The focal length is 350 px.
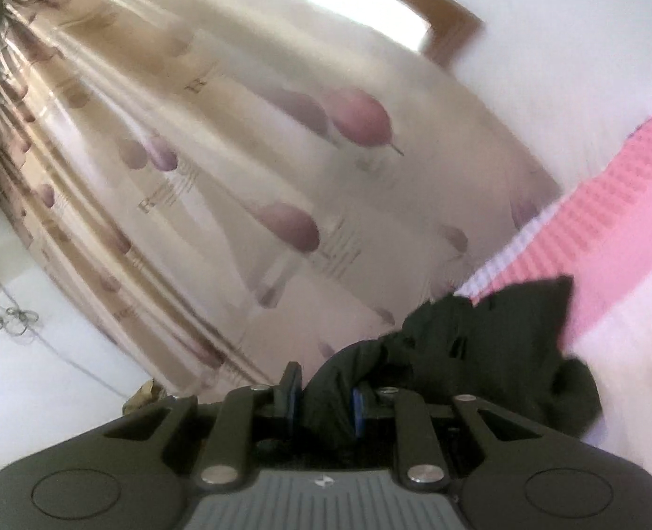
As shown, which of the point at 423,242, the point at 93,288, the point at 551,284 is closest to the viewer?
the point at 551,284

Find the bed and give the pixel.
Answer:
(632, 237)

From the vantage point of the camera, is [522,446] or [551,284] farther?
[551,284]

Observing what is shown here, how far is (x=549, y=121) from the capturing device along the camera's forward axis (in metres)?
0.46

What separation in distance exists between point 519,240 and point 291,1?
59.8 cm

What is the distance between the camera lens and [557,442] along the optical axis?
0.188ft

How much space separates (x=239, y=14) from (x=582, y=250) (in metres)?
0.70

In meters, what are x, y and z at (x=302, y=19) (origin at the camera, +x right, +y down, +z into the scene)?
(-0.040, -0.436, 0.509)

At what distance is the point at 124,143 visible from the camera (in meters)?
0.85

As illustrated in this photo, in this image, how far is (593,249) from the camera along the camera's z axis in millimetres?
376

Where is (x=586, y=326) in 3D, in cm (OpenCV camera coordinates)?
(28.9, 6.0, 30.7)

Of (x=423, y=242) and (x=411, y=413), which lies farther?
(x=423, y=242)

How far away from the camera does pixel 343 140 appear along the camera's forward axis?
22.58 inches

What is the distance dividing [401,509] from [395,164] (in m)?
0.58

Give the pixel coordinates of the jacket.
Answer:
[491, 341]

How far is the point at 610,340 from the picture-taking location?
26.0 cm

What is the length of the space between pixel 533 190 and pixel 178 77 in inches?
30.12

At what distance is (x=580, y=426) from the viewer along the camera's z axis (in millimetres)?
213

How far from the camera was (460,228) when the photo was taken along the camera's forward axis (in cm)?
59.9
